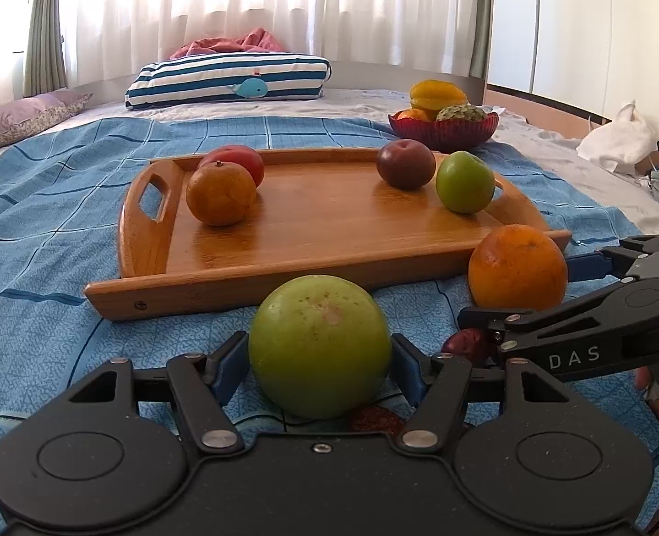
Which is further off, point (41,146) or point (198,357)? Point (41,146).
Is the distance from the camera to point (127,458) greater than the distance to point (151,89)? No.
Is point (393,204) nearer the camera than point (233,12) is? Yes.
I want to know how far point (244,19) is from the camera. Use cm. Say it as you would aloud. One hundred twenty-nine centimetres.
